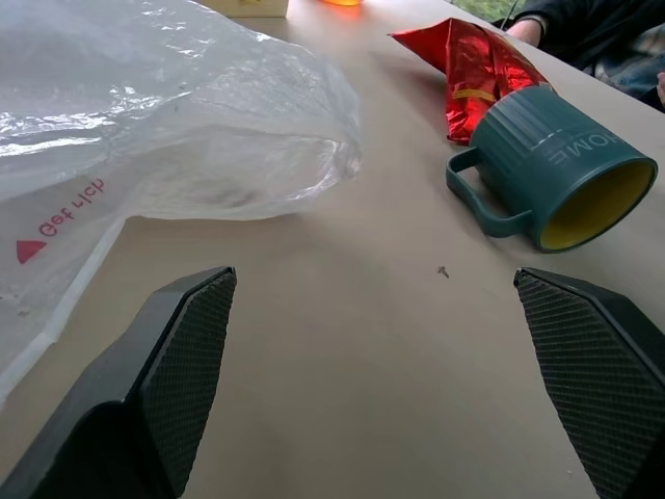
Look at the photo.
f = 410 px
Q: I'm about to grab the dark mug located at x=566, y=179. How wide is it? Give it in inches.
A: about 3.8 in
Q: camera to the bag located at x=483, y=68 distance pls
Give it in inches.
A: about 12.7 in
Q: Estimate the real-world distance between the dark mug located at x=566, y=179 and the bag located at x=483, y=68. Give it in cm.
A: about 16.2 cm
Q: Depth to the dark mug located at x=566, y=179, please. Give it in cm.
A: about 20.5 cm
